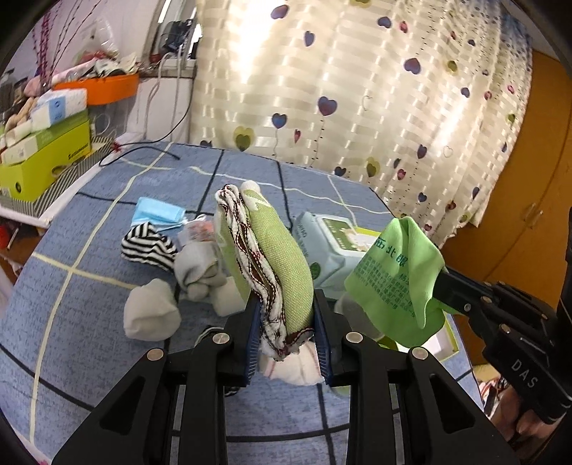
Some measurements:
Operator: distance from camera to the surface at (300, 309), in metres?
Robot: 0.105
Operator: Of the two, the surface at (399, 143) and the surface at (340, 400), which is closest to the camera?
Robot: surface at (340, 400)
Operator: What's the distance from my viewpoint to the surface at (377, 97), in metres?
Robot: 0.550
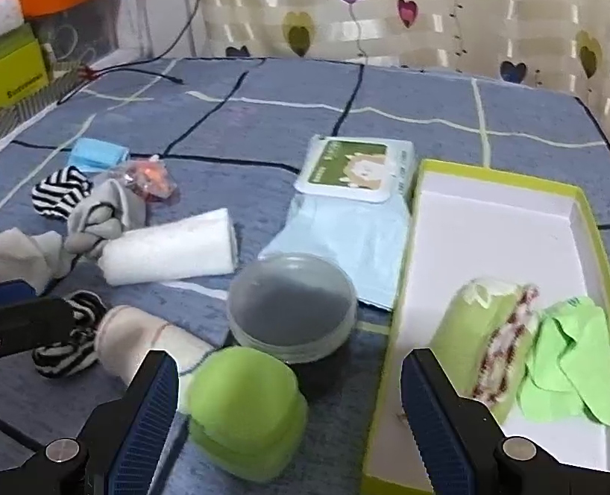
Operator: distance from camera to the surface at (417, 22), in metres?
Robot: 0.663
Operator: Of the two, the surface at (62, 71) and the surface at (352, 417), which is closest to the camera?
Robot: surface at (352, 417)
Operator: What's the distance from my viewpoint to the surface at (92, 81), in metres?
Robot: 0.713
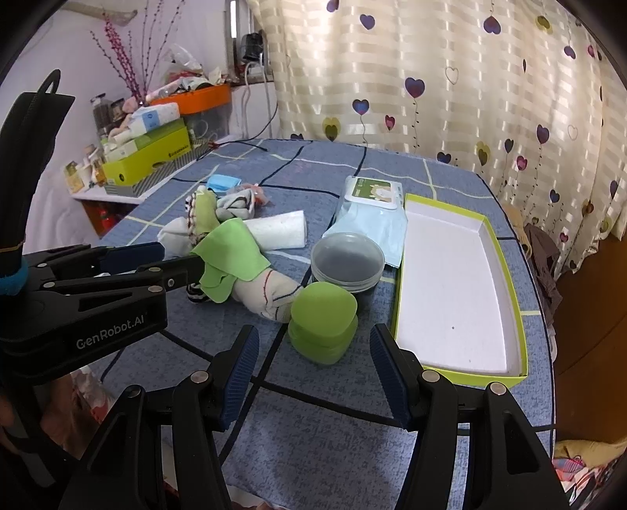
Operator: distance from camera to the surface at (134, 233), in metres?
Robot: 0.357
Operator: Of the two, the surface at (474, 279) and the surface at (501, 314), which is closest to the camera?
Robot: surface at (501, 314)
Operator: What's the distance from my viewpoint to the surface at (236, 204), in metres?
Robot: 0.302
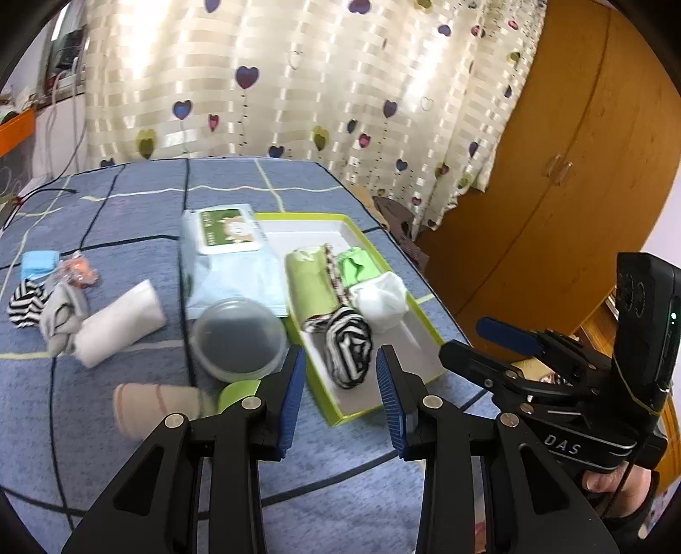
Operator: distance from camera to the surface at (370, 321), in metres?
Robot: 0.274
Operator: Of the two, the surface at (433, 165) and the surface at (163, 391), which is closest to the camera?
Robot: surface at (163, 391)
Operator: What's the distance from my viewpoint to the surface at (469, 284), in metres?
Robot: 1.008
